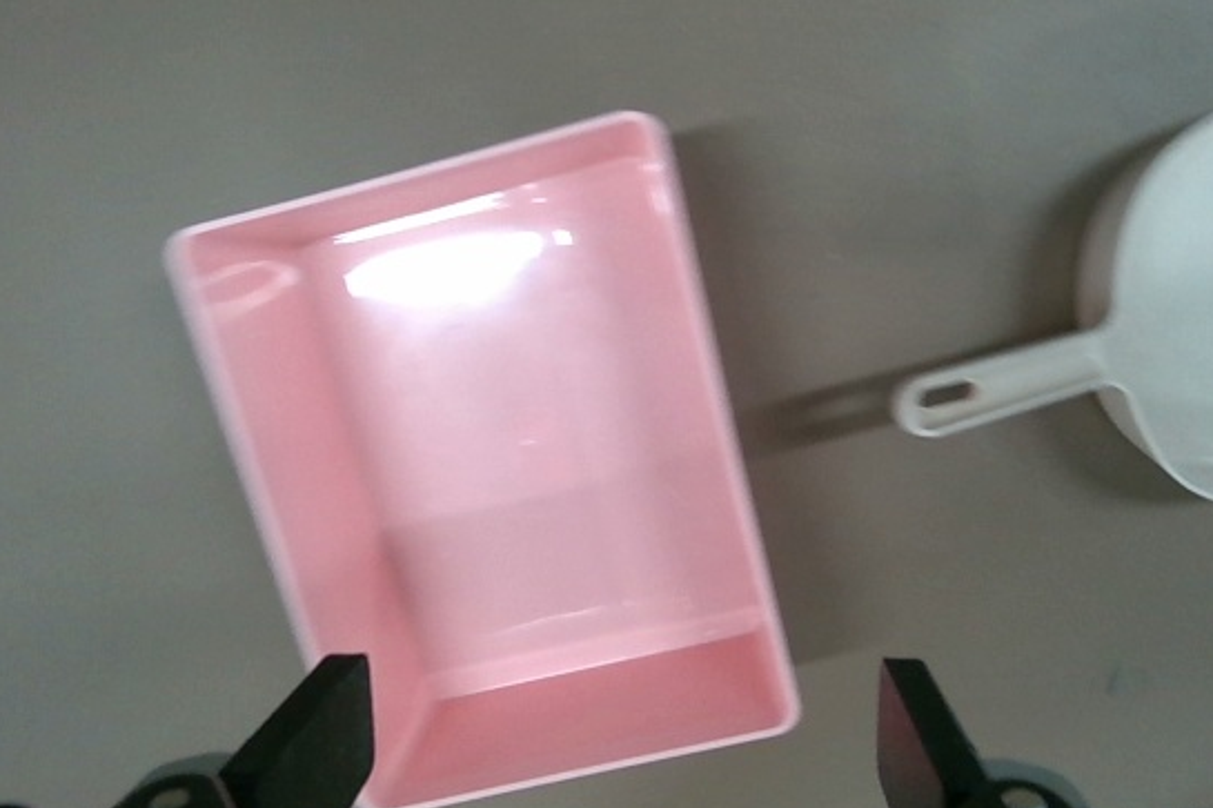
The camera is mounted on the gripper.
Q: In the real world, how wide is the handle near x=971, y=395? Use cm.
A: My estimate is 3.2 cm.
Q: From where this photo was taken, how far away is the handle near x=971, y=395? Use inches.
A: The handle near x=971, y=395 sits about 17.5 in away.
